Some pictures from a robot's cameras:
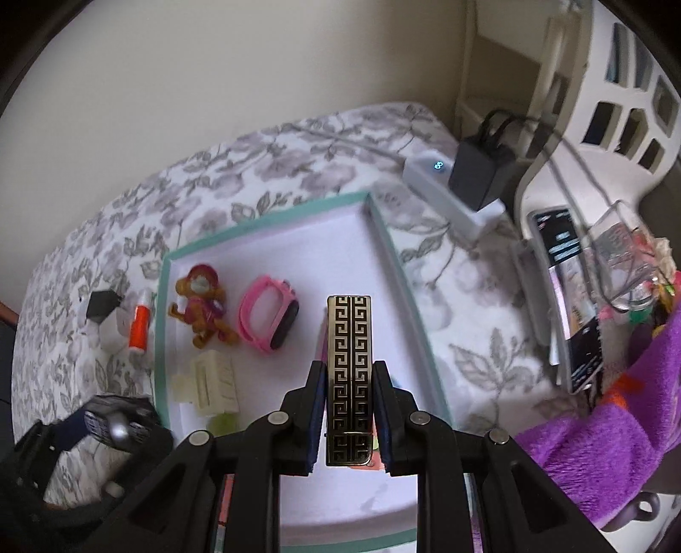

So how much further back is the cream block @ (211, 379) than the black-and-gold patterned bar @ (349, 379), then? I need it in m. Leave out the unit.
0.064

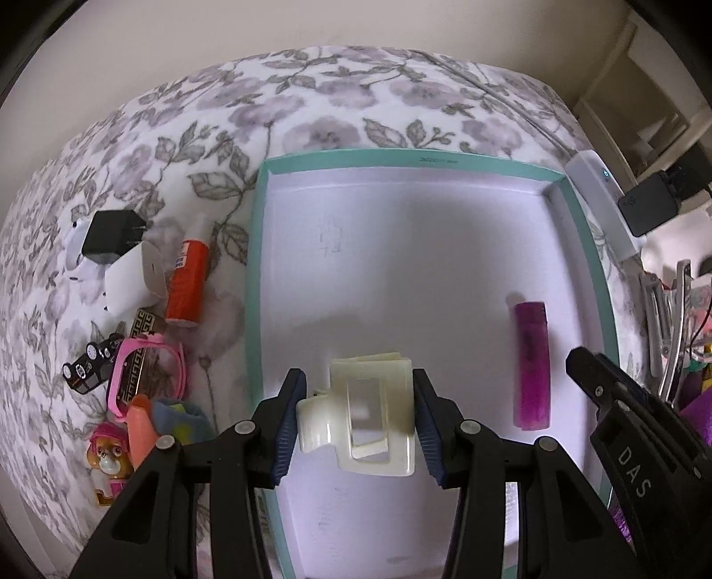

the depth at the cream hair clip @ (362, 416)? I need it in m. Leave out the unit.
0.111

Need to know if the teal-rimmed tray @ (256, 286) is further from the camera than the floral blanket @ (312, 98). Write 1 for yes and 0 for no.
0

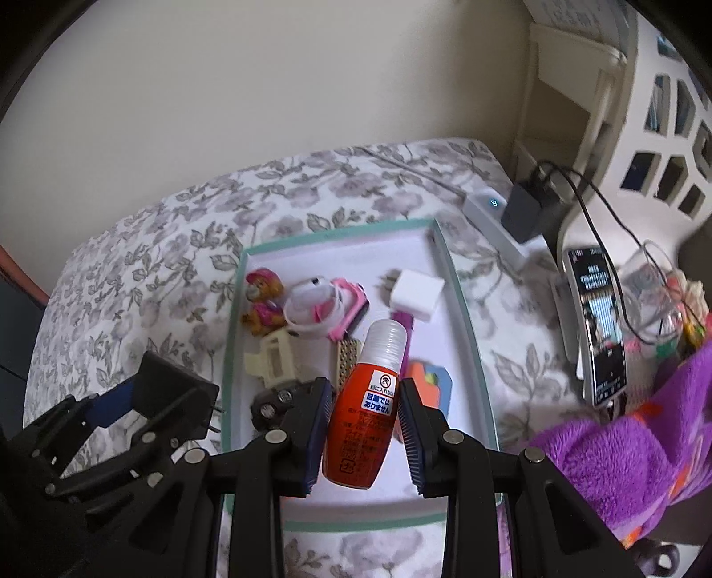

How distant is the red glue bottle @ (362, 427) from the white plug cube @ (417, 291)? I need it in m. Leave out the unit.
0.170

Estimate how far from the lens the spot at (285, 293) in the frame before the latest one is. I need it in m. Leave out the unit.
0.156

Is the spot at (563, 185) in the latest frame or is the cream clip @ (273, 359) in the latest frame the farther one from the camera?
spot at (563, 185) in the latest frame

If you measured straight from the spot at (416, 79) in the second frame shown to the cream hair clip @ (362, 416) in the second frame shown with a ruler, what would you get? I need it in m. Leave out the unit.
0.317

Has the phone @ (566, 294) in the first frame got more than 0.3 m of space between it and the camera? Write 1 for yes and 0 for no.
0

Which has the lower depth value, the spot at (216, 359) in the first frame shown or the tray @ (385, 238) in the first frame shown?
spot at (216, 359) in the first frame shown

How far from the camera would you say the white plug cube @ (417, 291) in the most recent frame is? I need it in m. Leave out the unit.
0.249

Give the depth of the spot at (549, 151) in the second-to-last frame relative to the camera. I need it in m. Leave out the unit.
0.197

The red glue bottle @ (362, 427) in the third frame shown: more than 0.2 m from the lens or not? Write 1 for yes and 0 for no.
0

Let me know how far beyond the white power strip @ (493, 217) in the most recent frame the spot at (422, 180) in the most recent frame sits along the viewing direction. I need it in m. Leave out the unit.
0.084

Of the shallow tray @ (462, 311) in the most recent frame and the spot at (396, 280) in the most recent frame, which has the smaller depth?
shallow tray @ (462, 311) in the most recent frame

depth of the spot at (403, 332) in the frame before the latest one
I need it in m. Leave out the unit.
0.151

